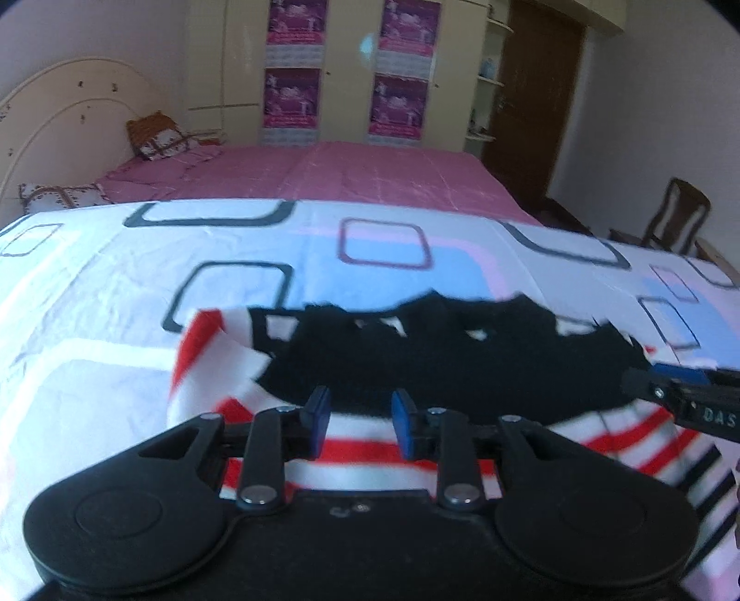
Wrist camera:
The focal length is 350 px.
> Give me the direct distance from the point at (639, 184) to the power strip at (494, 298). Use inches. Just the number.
no power strip in this image
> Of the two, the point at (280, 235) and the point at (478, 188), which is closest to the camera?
point at (280, 235)
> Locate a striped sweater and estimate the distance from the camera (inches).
(615, 438), 7.8 inches
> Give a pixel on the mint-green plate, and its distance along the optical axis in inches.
mint-green plate not found
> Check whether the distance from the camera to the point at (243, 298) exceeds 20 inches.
nope
